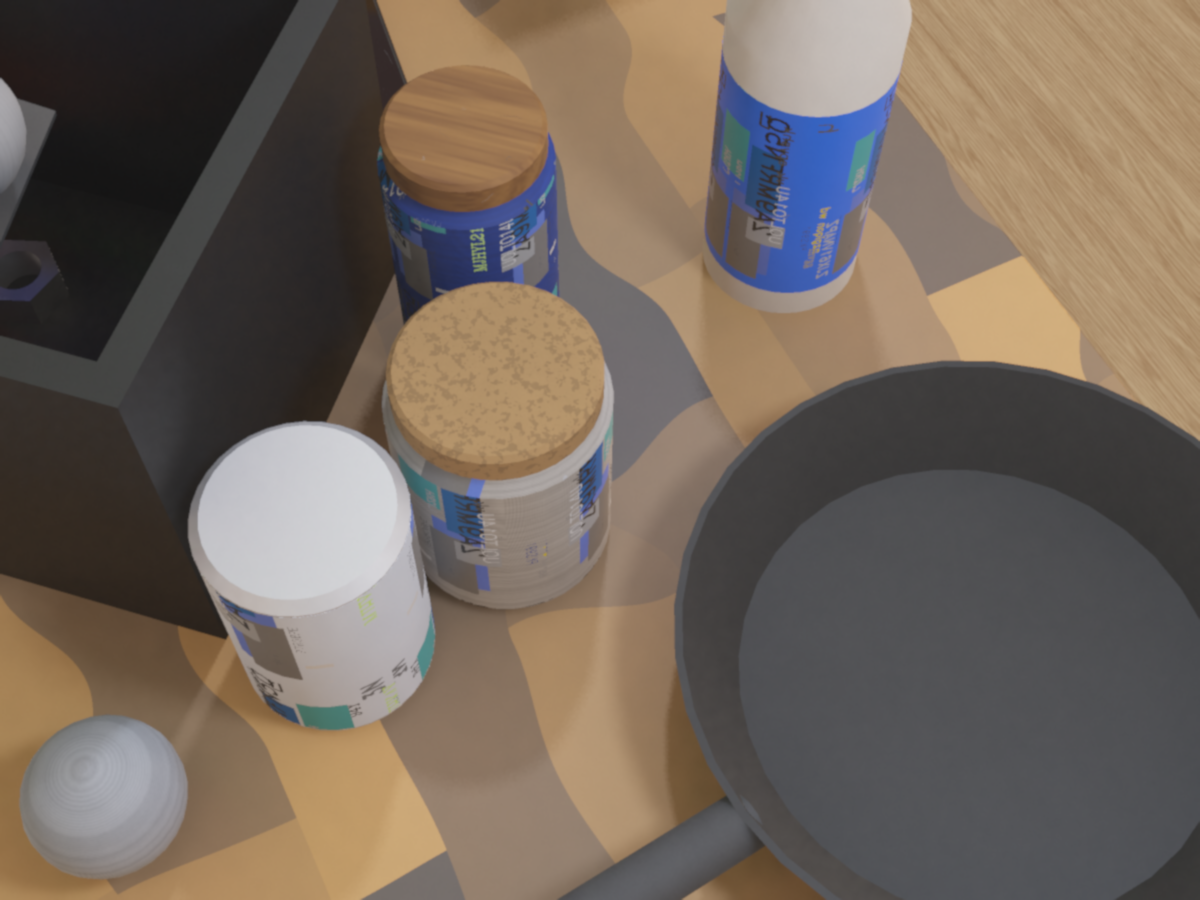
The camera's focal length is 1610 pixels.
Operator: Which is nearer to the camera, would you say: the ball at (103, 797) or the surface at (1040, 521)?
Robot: The ball at (103, 797).
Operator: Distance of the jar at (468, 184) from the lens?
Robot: 0.575 m.
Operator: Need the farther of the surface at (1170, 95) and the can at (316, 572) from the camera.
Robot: The surface at (1170, 95).
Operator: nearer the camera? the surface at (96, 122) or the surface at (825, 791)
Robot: The surface at (825, 791).
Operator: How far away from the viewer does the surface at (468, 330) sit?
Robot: 0.568 m.
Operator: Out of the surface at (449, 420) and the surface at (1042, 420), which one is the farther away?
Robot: The surface at (1042, 420).
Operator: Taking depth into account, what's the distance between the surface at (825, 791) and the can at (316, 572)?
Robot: 0.209 m.
